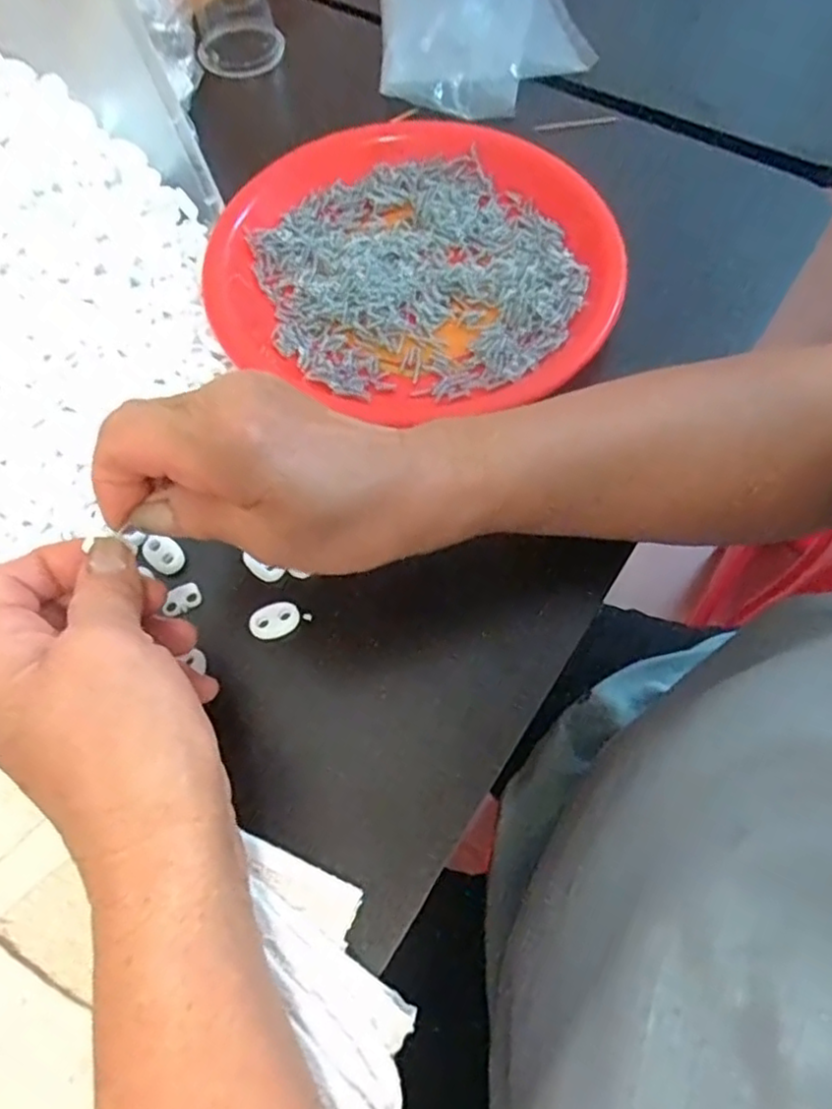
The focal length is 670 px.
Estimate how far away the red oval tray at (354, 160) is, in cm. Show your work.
Opposite edges: (202, 274), (628, 274)
Real size ≈ 24.1 cm
Apparent size = 628 − 202 = 426 px
Depth = focal length × real size ÷ apparent size = 670 × 24.1 ÷ 426 = 37.9 cm
